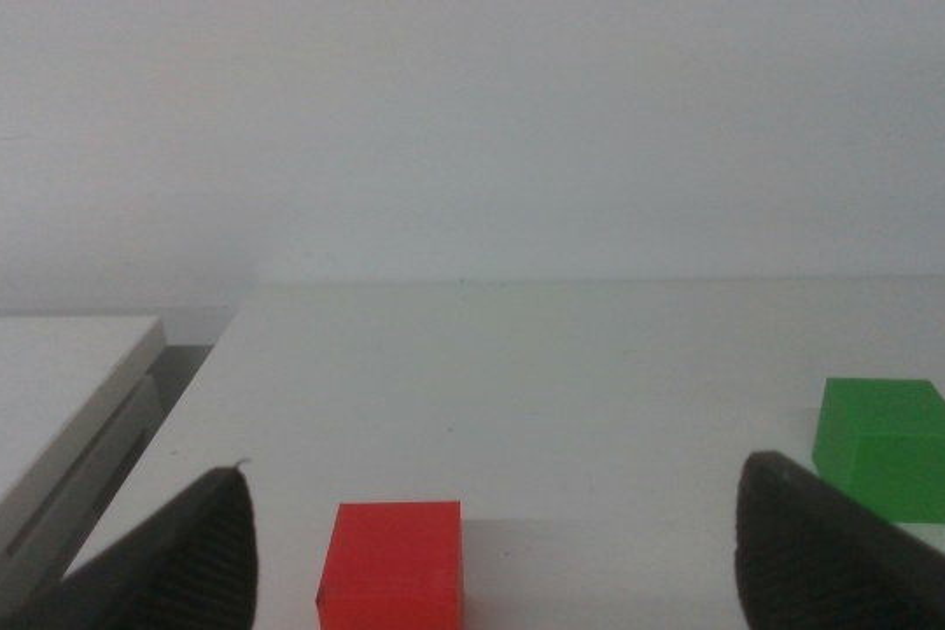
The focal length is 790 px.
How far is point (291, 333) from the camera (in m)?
0.582
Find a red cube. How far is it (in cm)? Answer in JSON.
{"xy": [391, 564], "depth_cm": 27.2}
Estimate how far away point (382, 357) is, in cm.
54.3
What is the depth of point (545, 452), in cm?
44.3
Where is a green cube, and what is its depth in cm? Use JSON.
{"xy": [893, 448], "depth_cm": 36.6}
